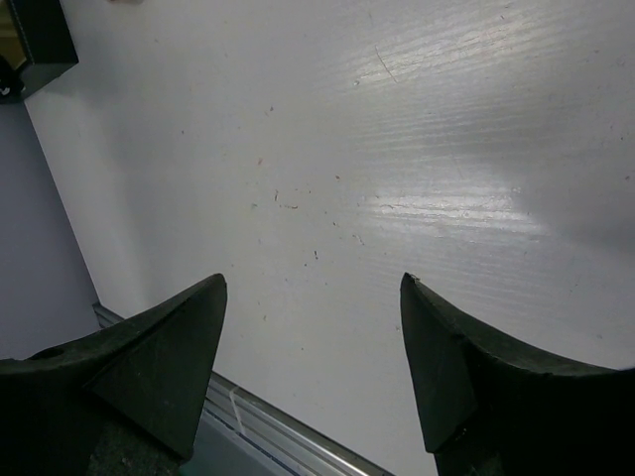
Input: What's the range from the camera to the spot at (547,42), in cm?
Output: 14.5 centimeters
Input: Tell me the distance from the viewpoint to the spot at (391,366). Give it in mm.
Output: 262 millimeters
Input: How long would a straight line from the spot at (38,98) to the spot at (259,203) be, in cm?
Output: 52.0 centimeters
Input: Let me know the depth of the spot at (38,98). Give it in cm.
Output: 59.1 centimeters
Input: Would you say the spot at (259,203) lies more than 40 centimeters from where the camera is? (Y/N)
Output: N
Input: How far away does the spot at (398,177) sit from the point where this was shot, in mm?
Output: 209 millimeters
